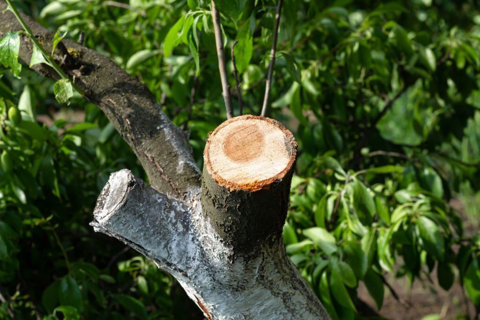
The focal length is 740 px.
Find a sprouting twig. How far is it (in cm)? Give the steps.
Position in the image: (237, 79)
Edges: (233, 42), (241, 115)
Size in the image = √((241 − 233)² + (115 − 42)²) = 73 px
Real size ≈ 9.2 cm
Distance = focal length × real size ÷ size in the image = 740 × 9.2 ÷ 73 = 93.3 cm
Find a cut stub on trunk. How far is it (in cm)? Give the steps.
Position in the image: (247, 181)
Edges: (242, 254), (253, 116)
Size in the image = √((253 − 242)² + (254 − 116)²) = 138 px
Real size ≈ 13.4 cm
Distance = focal length × real size ÷ size in the image = 740 × 13.4 ÷ 138 = 71.9 cm
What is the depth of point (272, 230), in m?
0.73
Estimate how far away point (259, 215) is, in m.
0.71
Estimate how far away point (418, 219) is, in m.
1.05
